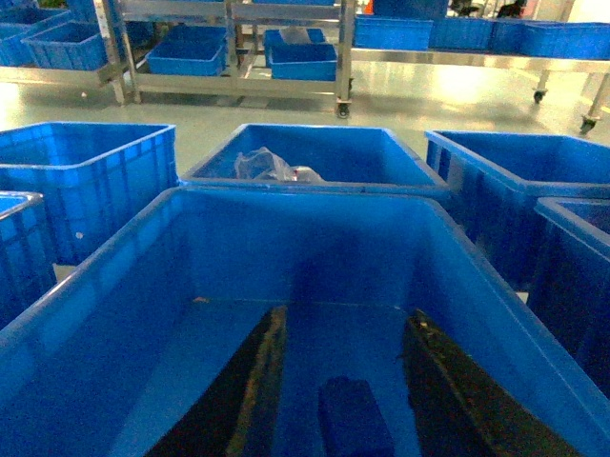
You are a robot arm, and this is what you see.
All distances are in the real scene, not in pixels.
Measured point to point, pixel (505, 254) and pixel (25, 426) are 54.4 cm apart.
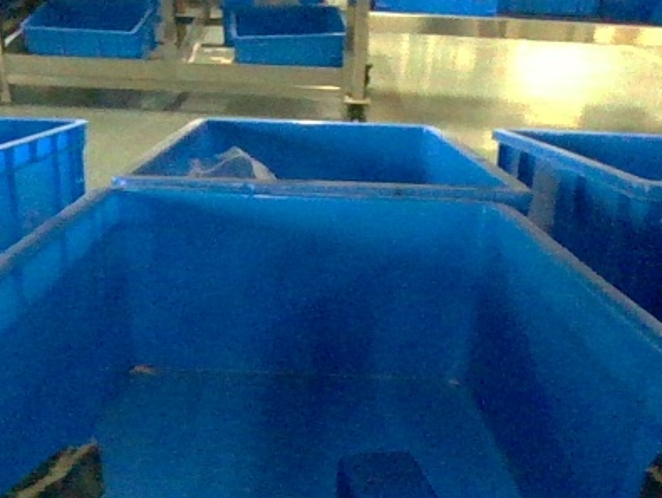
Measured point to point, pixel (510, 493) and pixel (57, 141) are 71.5 cm apart.
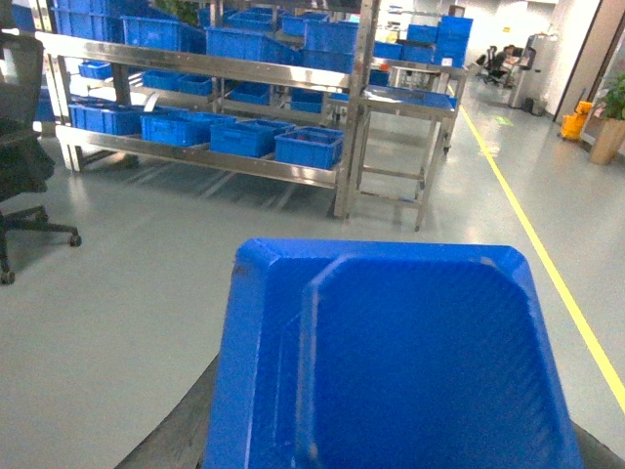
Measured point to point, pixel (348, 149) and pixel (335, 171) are 16.4 cm apart.
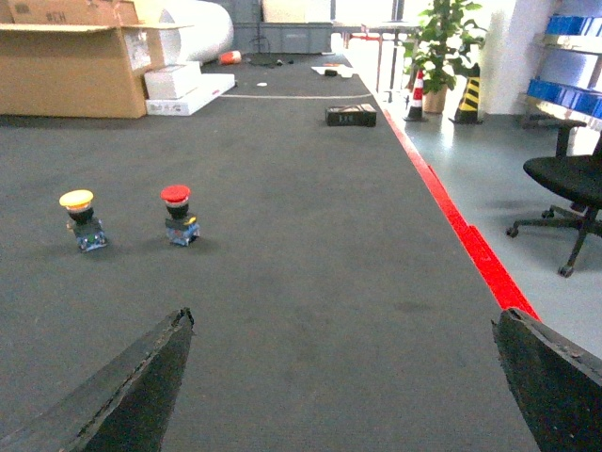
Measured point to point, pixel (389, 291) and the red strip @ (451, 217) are 24.8 cm apart.
